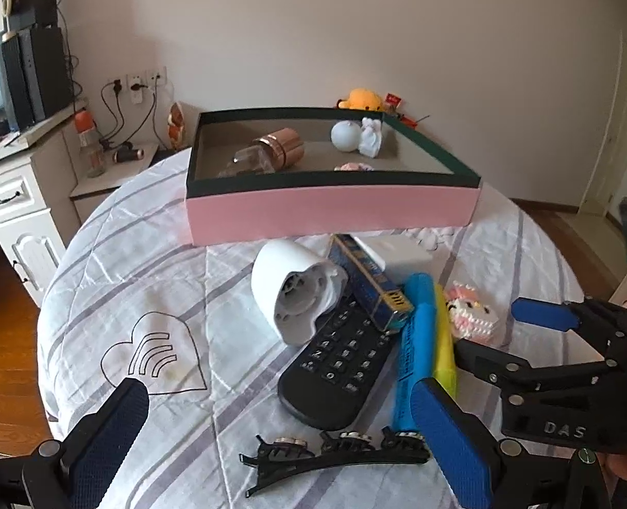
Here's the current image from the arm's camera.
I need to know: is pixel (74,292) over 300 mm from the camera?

no

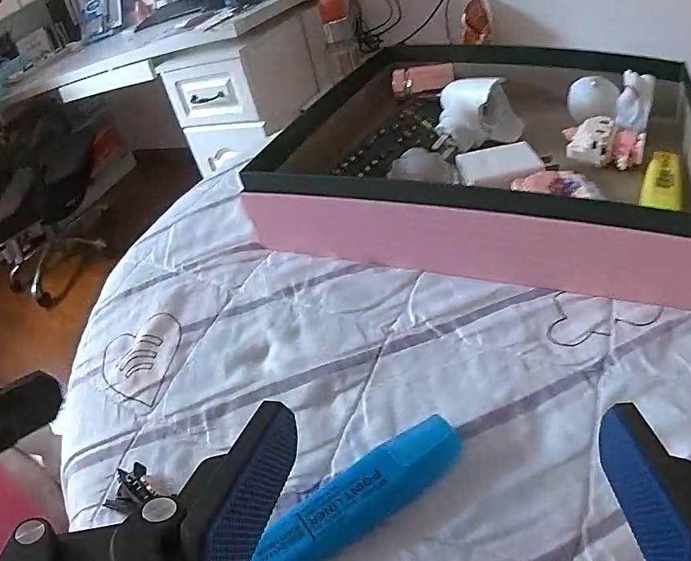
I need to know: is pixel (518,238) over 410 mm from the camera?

no

